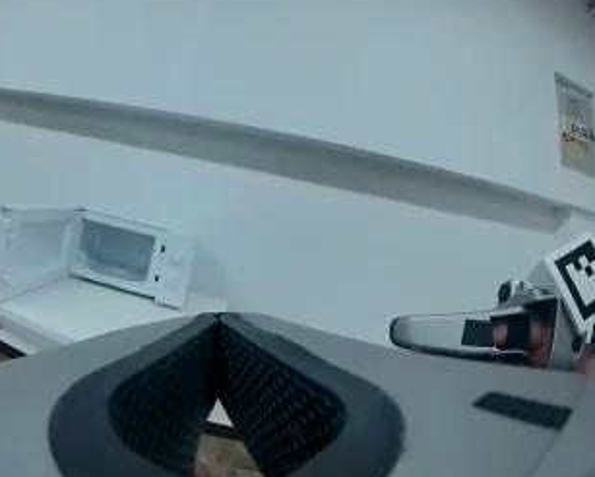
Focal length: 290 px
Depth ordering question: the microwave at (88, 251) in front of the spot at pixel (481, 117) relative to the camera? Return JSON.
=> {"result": true}
